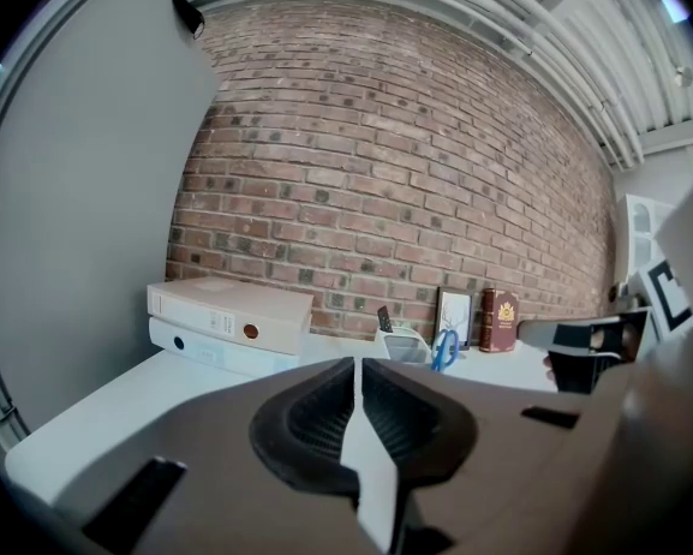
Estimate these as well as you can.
Where along the depth axis is point x=330, y=190, counting from the camera (inches)?
I'd say 19.5 inches.
Checking: how far is the scissors at x=444, y=348 from my camera right now (inches)?
10.6 inches from the camera.
depth of the container at x=402, y=346
[inches]
The camera is 14.1 inches from the container at x=402, y=346.
Depth-wise, which is further back, point x=195, y=221 or point x=262, y=392?
I think point x=195, y=221.
What's the spatial distance between point x=330, y=190 and the container at x=402, y=346 (inches)?
I'd say 17.9 inches.
distance point x=326, y=227 and the scissors at x=444, y=348
[inches]
They're about 16.6 inches apart.
In the actual world, point x=312, y=401 is how far from point x=262, y=392 (inches)?
0.8 inches
is point x=281, y=181 behind point x=312, y=401 depth-wise
Answer yes or no.
Yes
